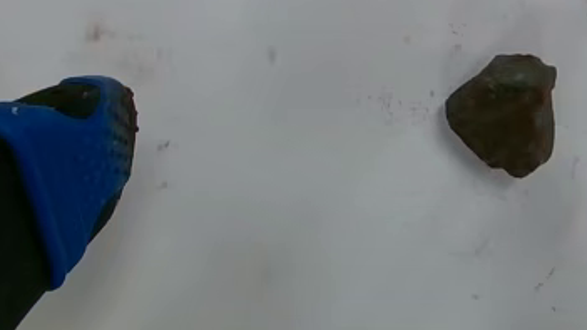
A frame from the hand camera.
Input: To push the stone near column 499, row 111 off the farther of the photo's left and right edges, which side of it do I poke, left or right?
1) right
2) left
Output: 1
Input: Would pulling the stone to the right bring it closer to the centre of the photo?
1) yes
2) no
Output: 2
